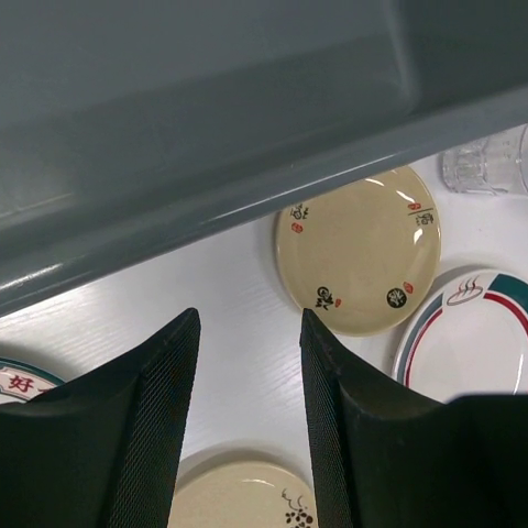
1. How far do the arm's fingertips sit from the patterned plate located at (486,332)? Report lengths in inches.
13.6
2. The cream plate located at (359,246) and the cup located at (498,164), which one is more close to the robot fingers?
cream plate
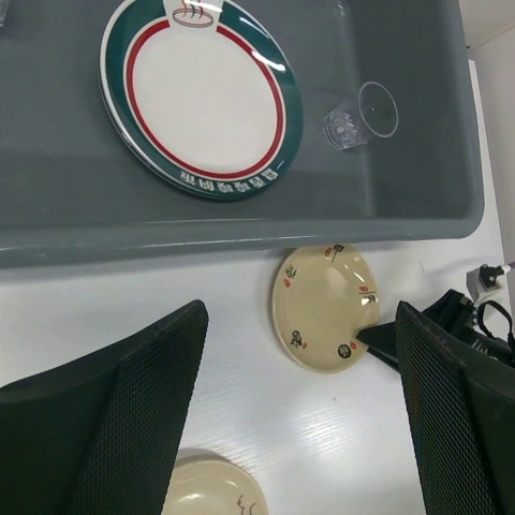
3. How far do the arm's fingertips sit from the cream plate located at (323,290)? Report lengths in inches.
13.3
4. The cup located at (366,117) and the patterned plate located at (200,88), which one is more close to the robot fingers?
patterned plate
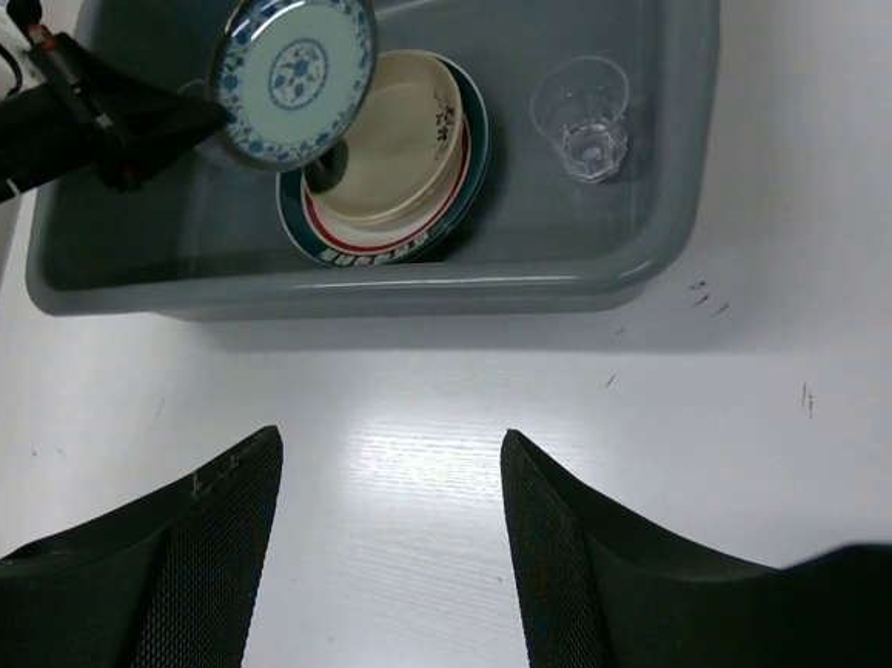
5. How far do the arm's fingertips sit from the patterned plate located at (295,60)? Report lengths in inches.
15.4
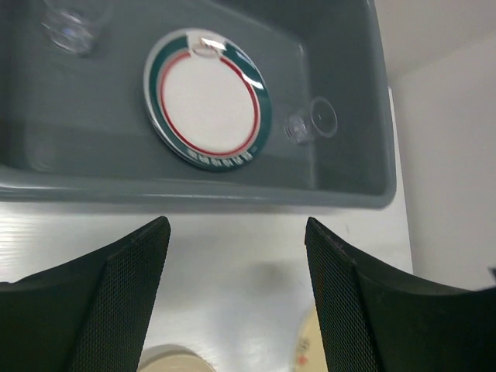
6. How far do the arm's fingertips sit from the patterned plate located at (209,105)? Report lengths in inches.
12.8
